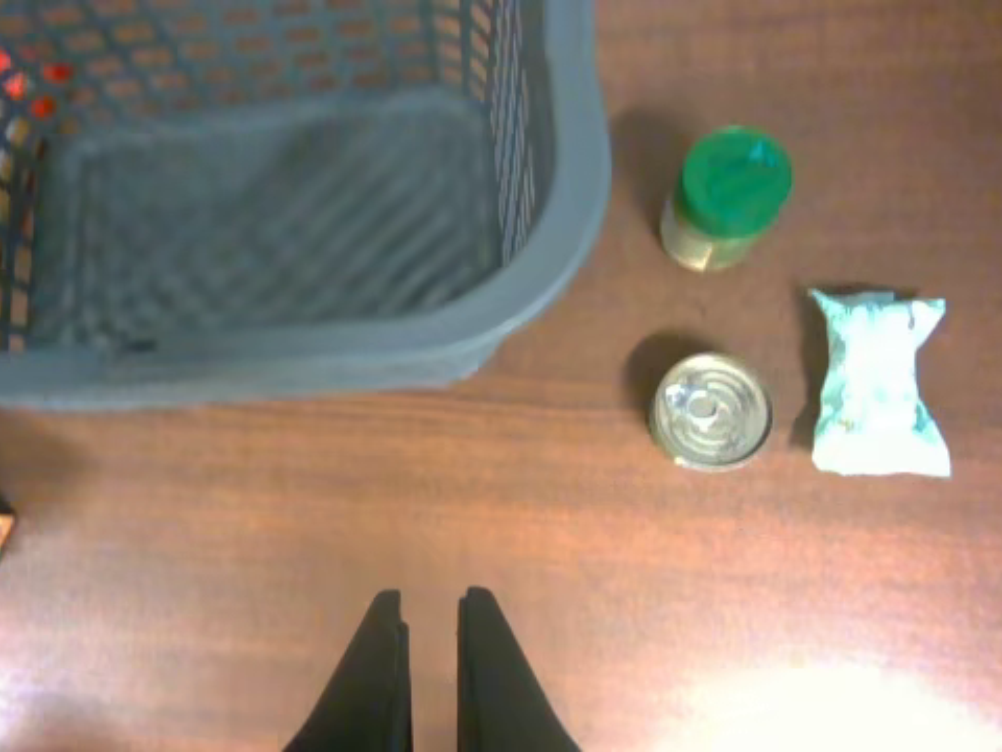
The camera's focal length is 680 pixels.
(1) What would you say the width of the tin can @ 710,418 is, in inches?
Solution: 2.9 in
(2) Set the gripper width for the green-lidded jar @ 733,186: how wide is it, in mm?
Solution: 61 mm
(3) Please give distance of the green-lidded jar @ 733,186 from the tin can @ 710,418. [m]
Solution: 0.148 m
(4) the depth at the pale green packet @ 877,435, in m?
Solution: 0.430 m
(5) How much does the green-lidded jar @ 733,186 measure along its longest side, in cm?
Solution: 9.8 cm
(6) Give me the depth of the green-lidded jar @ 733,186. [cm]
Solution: 41.7 cm
